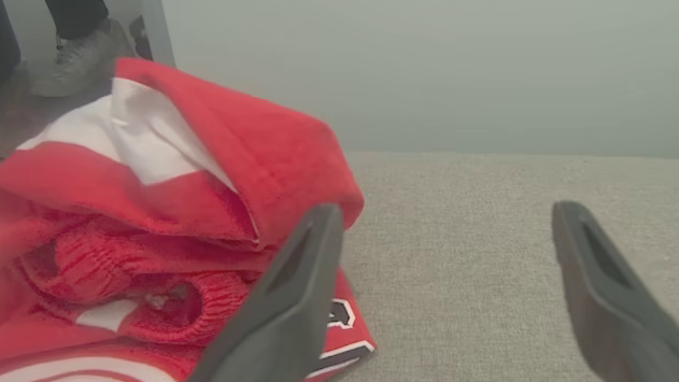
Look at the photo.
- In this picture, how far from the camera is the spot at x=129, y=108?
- 19.7 centimetres
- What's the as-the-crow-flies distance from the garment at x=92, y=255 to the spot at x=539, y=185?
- 27.4 centimetres
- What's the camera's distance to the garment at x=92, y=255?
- 20.5 centimetres
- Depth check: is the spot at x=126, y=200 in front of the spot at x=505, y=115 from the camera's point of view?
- yes
